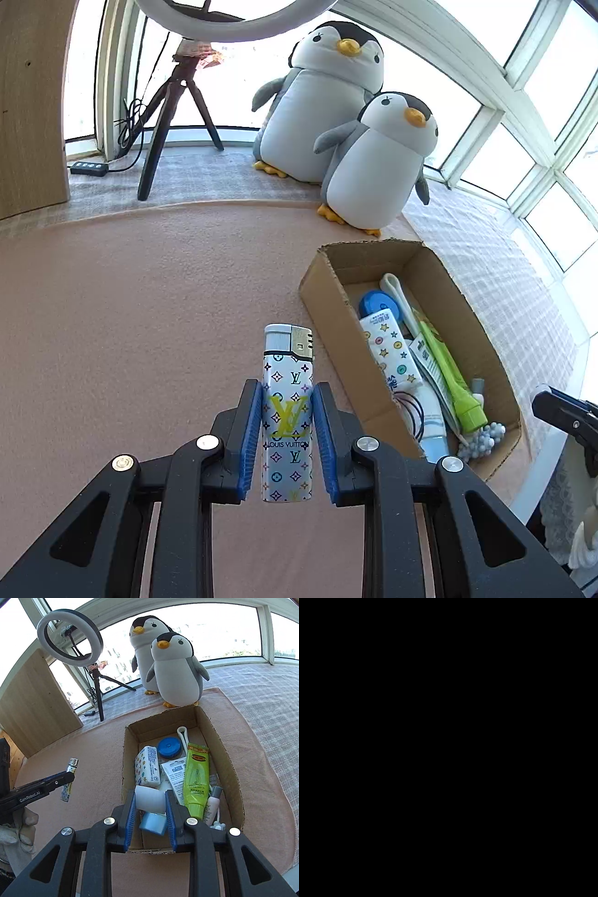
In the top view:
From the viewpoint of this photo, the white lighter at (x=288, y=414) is 0.11 m away.
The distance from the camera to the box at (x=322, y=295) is 0.25 m.
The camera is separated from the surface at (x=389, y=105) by 0.27 m.
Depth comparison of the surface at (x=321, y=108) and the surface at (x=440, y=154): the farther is the surface at (x=440, y=154).
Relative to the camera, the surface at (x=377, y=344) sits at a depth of 0.23 m.
